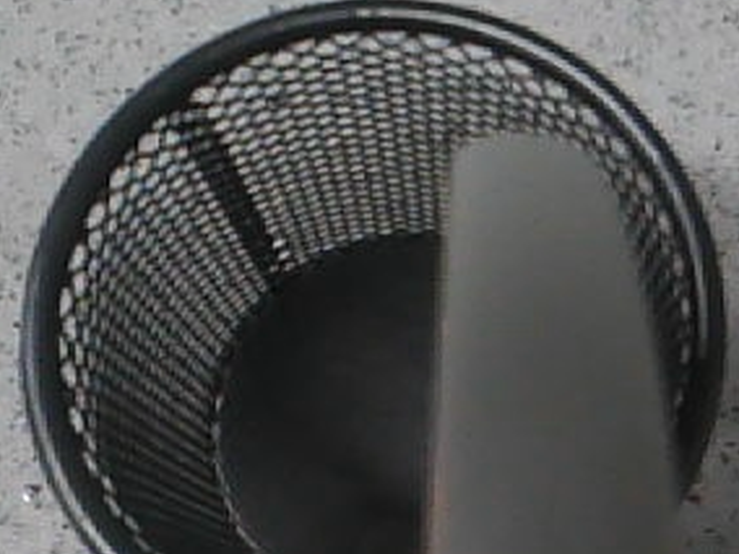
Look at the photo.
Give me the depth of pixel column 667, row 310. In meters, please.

Approximately 0.158 meters.

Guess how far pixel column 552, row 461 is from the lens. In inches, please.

Approximately 2.5 inches.

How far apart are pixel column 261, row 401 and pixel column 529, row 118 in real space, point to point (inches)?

Approximately 3.6 inches.

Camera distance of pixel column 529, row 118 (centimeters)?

Approximately 17.5 centimeters.

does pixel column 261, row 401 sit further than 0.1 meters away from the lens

Yep.

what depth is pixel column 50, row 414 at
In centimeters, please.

Approximately 16.0 centimeters.

